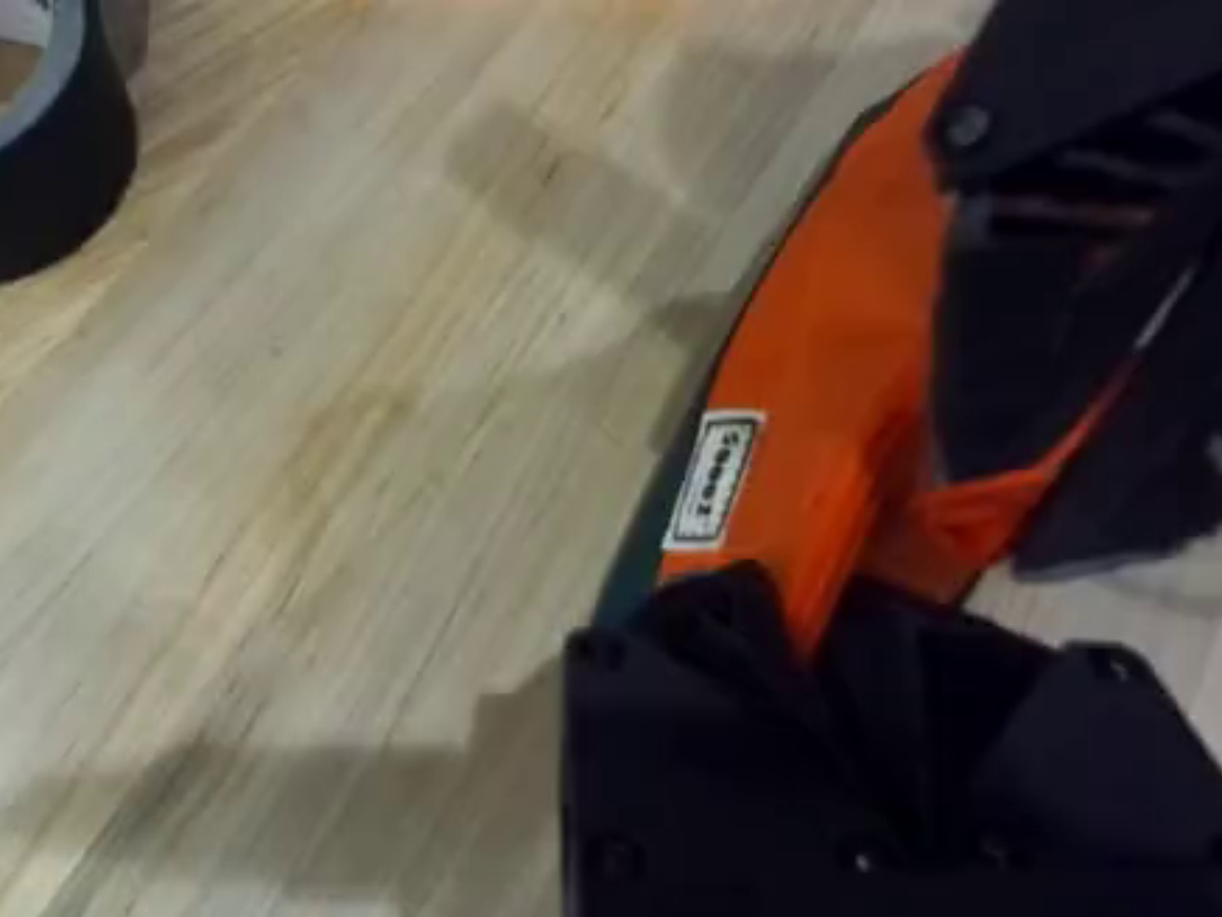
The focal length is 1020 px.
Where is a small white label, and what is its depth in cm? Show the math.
Location: (734, 423)
Opposite edges: (692, 548), (735, 412)
Size in the image = √((735 − 692)² + (548 − 412)²) = 143 px
True size ≈ 2.9 cm
Distance from the camera = focal length × true size ÷ size in the image = 1020 × 2.9 ÷ 143 = 20.7 cm
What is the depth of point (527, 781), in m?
0.259
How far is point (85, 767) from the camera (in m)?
0.250
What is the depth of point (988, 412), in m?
0.162
